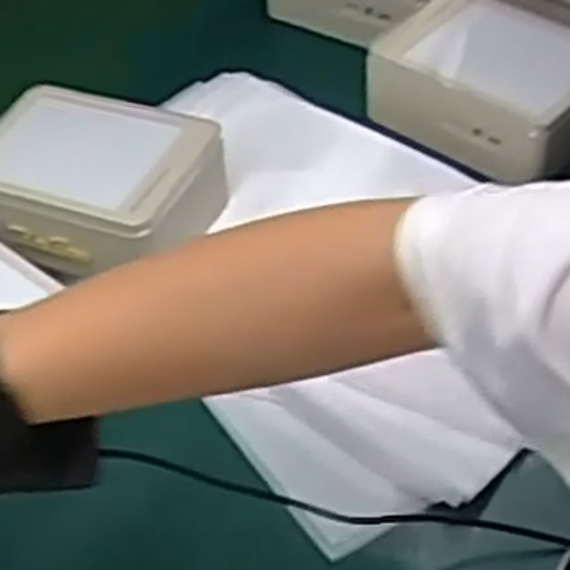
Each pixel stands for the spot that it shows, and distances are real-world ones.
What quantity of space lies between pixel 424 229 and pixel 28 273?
0.276m

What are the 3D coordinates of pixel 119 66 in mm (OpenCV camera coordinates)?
(-134, -177, 921)

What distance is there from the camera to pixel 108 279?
0.453 m

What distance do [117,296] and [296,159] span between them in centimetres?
29.4

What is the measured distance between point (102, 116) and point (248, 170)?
3.81 inches

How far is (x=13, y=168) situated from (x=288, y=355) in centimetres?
28.3

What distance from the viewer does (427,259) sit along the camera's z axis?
16.51 inches

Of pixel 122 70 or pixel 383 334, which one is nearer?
pixel 383 334

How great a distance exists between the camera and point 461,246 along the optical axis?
41.2cm

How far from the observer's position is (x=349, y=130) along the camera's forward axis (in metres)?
0.733

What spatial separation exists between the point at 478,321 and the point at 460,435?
19.5 centimetres

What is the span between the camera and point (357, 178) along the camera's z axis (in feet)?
2.347

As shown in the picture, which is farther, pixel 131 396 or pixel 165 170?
pixel 165 170

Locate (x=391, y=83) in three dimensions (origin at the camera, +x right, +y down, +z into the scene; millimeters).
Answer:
(68, -128, 733)

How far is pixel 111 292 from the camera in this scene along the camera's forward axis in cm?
44.8

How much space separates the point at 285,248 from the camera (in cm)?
44.4

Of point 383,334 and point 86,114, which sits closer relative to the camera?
point 383,334

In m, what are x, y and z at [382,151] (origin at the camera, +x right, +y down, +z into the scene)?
(0.061, -0.083, 0.720)

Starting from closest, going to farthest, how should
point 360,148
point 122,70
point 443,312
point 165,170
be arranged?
point 443,312
point 165,170
point 360,148
point 122,70

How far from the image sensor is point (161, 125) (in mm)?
684

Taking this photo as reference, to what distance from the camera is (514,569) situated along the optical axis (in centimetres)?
55.5

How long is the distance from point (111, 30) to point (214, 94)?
7.50 inches

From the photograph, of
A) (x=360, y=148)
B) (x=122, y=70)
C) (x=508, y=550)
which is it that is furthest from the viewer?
(x=122, y=70)
